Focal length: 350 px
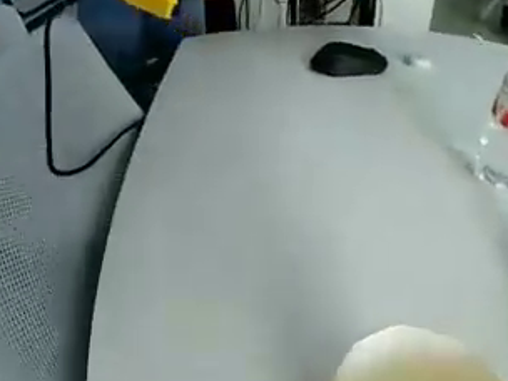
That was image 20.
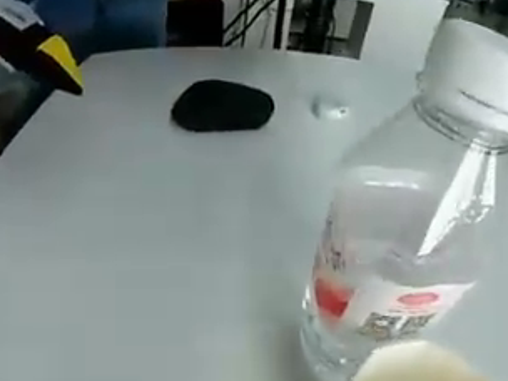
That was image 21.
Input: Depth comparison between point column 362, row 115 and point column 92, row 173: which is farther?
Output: Point column 362, row 115
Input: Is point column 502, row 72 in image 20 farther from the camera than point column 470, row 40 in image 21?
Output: Yes
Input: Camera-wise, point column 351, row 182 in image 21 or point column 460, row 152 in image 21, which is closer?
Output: Point column 460, row 152 in image 21
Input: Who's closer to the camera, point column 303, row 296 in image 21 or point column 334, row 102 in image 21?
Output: Point column 303, row 296 in image 21
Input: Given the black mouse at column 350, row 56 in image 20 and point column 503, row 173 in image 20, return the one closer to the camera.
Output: Point column 503, row 173 in image 20
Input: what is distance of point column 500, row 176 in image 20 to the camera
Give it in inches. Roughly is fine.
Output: 10 inches
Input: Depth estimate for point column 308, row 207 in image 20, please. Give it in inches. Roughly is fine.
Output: 10 inches
